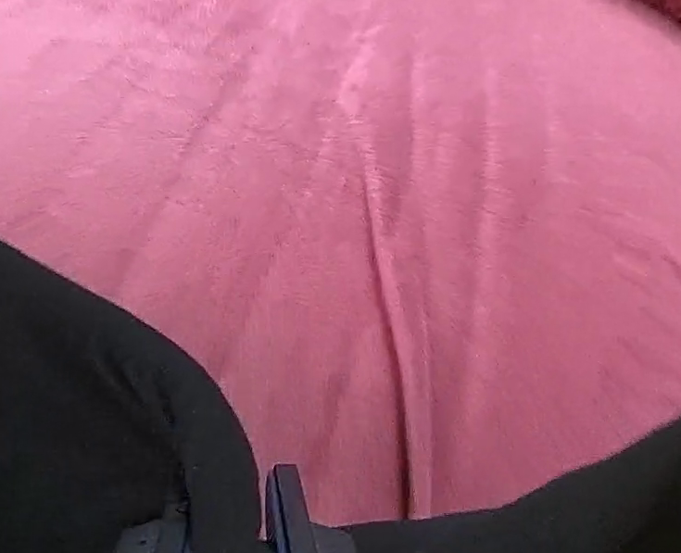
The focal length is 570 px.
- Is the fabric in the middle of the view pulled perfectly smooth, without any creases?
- No, the fabric has several visible creases, including a prominent fold running down towards the gripper.
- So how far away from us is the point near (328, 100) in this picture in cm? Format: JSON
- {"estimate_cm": 32.3}
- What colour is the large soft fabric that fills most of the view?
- The large soft fabric is pink.
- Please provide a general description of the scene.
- The view looks onto a soft, plush-looking fabric spread across most of the frame, with several folds running through it. Black material occupies the lower left and lower right, and part of a dark gripper is visible at the bottom edge.
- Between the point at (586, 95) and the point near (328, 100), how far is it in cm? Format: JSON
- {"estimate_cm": 23.4}
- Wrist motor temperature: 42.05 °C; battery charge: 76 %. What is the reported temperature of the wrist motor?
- The reported wrist motor temperature is 42.05 °C.
